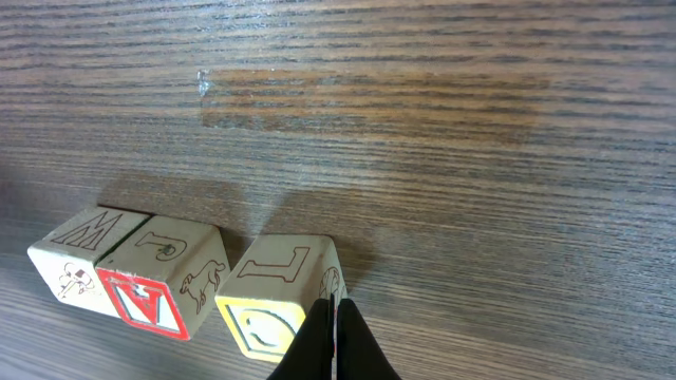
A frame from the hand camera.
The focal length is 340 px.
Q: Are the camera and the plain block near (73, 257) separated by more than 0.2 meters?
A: No.
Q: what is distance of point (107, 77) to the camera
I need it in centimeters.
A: 10.7 centimeters.
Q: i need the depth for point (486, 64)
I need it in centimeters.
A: 7.7 centimeters.
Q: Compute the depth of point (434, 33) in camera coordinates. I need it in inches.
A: 3.0 inches.
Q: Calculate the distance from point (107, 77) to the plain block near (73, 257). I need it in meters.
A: 0.061 meters.
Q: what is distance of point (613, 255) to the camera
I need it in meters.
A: 0.092 meters.
